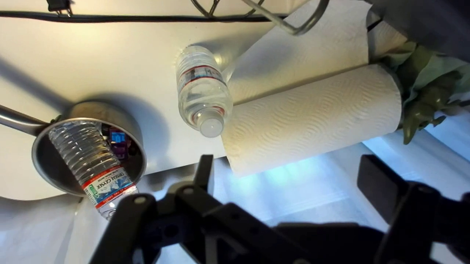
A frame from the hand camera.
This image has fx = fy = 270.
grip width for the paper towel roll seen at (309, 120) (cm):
11.8
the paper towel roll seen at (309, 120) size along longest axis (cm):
28.0
